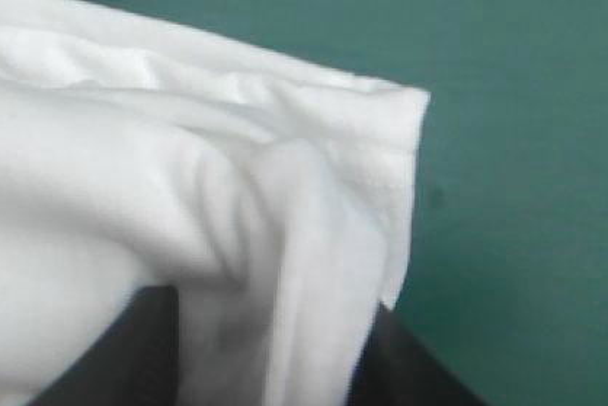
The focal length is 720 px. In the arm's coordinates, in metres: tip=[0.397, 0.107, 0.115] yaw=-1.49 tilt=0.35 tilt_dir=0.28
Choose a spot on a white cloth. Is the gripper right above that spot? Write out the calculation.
White cloth: at (12, 156)
Where the gripper would land: (257, 340)
Gap right in the image ≈ -0.042 m
Gap up in the image ≈ 0.030 m
Image right, in the arm's axes = (cos(yaw), sin(yaw)) = (cos(-1.49), sin(-1.49)) = (0.081, -0.997)
Image up, in the arm's axes = (-sin(yaw), cos(yaw)) = (0.997, 0.081)
Move = gap right × image right + gap up × image up = -0.042 × (0.081, -0.997) + 0.030 × (0.997, 0.081) = (0.027, 0.044) m
Target = tip + move = (0.397, 0.107) + (0.027, 0.044) = (0.424, 0.151) m
Distance to move = √(0.027² + 0.044²) = 0.052 m
Lined up (within 0.02 m)? 0.052 ≥ 0.02, so no
